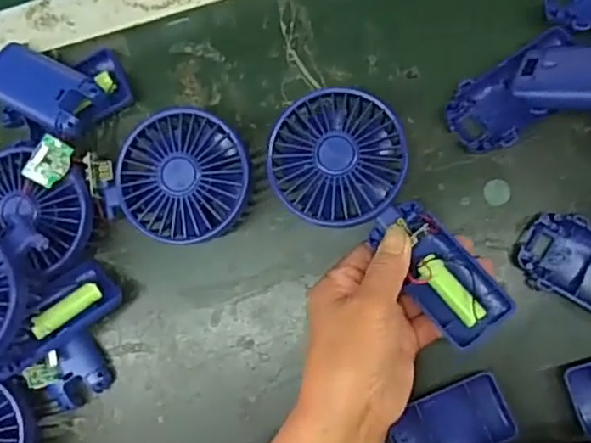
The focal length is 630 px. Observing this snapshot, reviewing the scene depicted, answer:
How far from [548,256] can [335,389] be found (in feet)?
0.558

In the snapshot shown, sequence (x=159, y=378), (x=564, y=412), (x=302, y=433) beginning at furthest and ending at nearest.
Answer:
1. (x=159, y=378)
2. (x=564, y=412)
3. (x=302, y=433)

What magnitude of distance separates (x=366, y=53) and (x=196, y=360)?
0.243 meters

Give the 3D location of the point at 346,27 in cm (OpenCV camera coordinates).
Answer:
(3.5, -13.4, 43.4)

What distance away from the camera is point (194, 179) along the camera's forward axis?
403 mm

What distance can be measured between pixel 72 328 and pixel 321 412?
7.30 inches

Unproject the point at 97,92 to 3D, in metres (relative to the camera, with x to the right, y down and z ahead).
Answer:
(-0.133, -0.087, 0.423)

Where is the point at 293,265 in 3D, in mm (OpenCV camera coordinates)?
(-1, 30, 433)

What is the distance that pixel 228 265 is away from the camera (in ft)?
1.444

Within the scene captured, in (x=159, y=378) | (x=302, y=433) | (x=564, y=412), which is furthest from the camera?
(x=159, y=378)

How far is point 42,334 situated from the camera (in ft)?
1.373

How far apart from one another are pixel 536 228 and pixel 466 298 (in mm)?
69

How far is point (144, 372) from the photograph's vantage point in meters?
0.446

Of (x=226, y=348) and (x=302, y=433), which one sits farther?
(x=226, y=348)

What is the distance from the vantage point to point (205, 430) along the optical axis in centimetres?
43.8

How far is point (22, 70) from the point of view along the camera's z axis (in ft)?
1.433

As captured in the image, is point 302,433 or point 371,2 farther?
point 371,2

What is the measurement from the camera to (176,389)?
1.448 ft

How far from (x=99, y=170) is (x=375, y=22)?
0.213m

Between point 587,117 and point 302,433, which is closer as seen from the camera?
point 302,433

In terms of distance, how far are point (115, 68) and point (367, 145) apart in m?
0.187

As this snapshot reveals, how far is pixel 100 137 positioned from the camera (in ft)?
1.493

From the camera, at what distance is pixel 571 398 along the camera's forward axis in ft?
1.304
